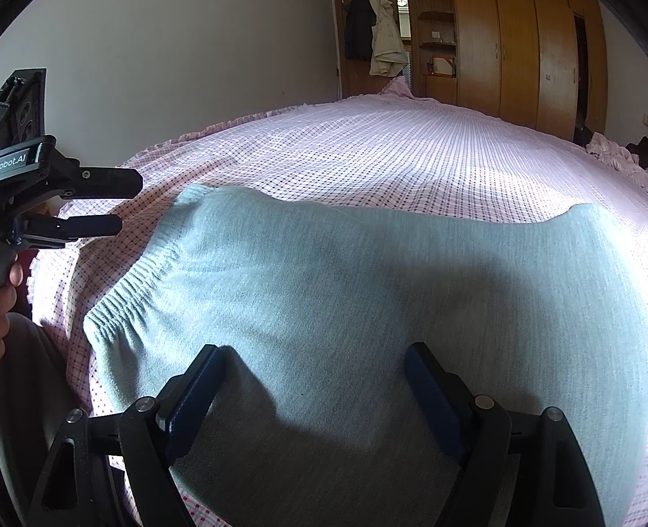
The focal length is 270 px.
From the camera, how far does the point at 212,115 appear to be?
4.790 ft

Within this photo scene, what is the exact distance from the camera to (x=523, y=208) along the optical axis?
0.211 m

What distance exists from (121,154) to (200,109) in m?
0.579

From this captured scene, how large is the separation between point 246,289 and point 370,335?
0.057 metres

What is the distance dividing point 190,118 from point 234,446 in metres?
1.735

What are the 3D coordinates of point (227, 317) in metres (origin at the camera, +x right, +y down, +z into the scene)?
(-0.042, 0.023, 0.112)

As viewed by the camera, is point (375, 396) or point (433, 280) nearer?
point (375, 396)

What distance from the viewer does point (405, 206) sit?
21.0 centimetres

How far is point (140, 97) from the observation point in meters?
0.985

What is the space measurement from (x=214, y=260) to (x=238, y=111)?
6.339 feet

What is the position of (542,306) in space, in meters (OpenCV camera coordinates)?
(0.114, 0.020, 0.108)

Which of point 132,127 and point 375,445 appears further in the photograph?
point 132,127

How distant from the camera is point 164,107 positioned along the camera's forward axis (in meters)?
1.142

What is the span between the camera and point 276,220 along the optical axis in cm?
12.9

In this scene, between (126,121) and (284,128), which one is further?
(126,121)

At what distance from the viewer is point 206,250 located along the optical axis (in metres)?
0.132

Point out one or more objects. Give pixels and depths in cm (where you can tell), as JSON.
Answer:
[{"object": "pale coat", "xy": [384, 33]}, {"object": "pink checked sheet", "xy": [404, 153], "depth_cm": 33.0}, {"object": "wooden wardrobe", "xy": [515, 51]}]

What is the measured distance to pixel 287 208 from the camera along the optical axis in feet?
0.437
